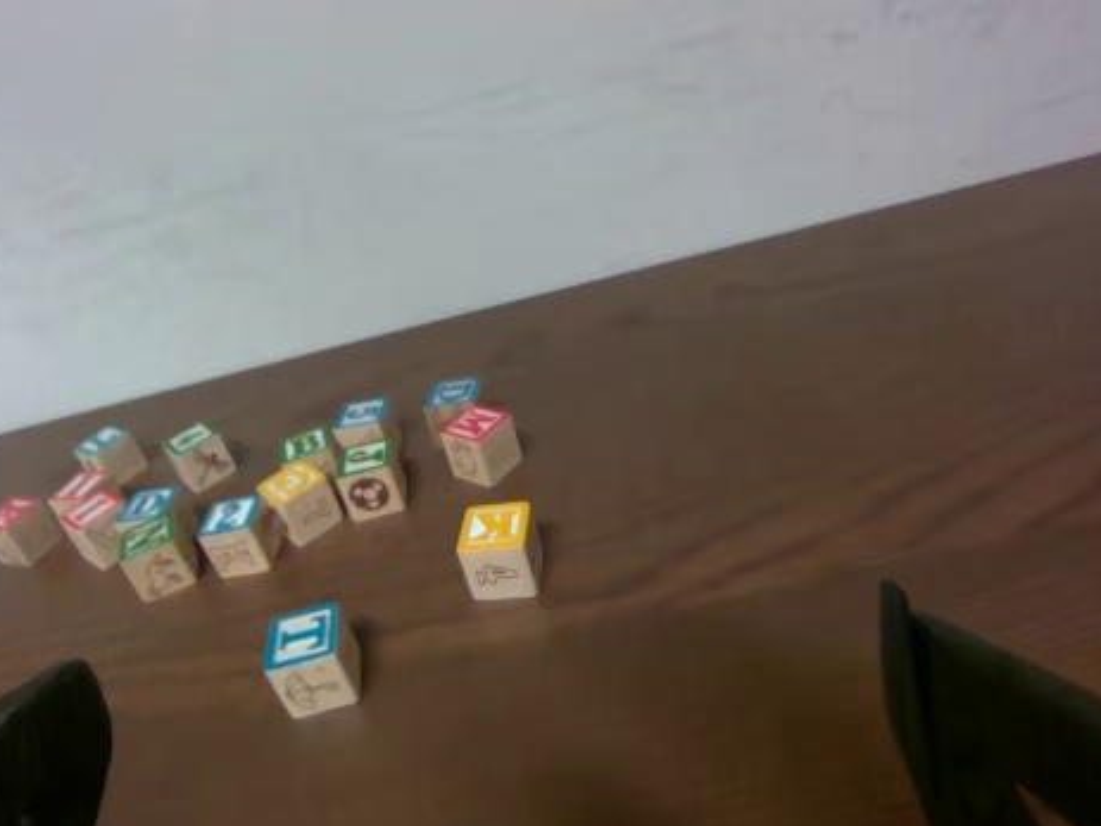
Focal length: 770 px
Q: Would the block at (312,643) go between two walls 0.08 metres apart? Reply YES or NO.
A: YES
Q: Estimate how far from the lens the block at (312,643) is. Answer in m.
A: 0.307
